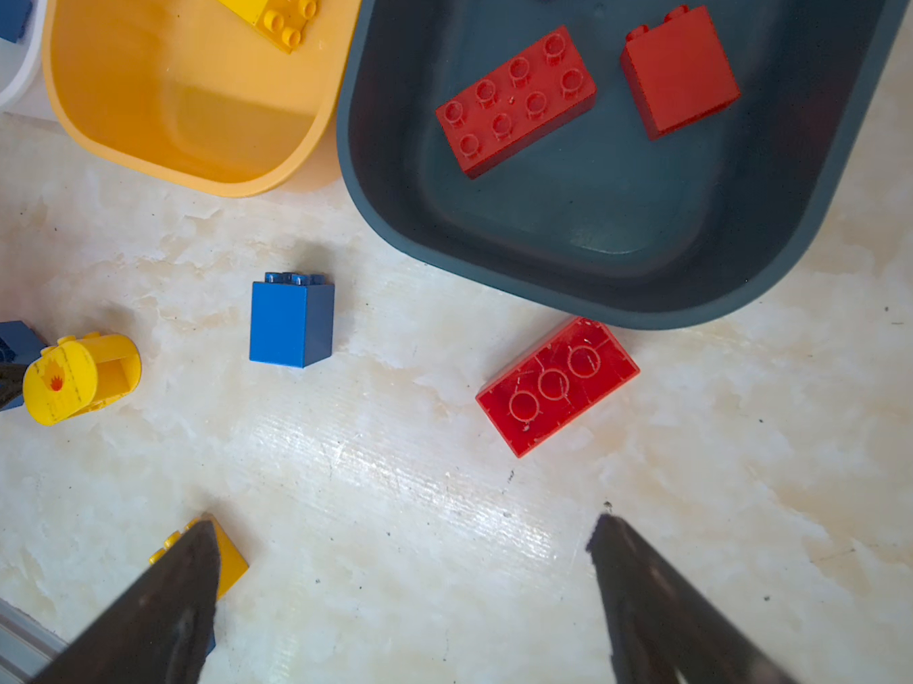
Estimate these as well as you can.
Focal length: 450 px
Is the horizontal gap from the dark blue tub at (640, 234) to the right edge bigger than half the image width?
no

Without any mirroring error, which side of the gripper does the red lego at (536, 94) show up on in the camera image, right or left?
right

